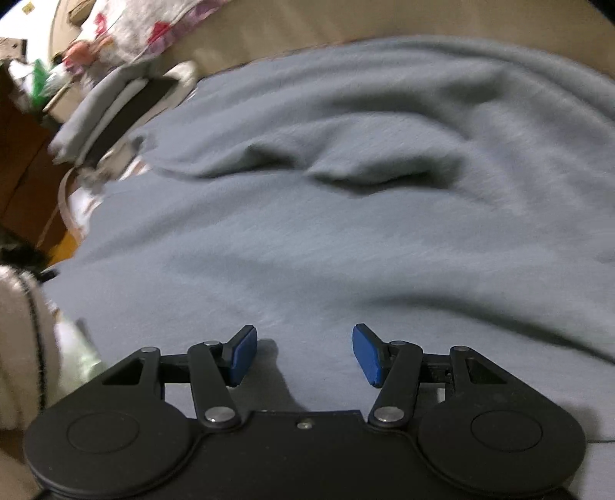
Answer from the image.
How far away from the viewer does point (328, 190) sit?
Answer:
8.9 in
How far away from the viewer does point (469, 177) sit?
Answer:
6.9 in
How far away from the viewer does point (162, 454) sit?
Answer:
1.5 in
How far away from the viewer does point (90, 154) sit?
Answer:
20.0 in
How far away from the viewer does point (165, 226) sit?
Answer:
12.7 in
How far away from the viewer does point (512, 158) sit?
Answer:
6.4 in
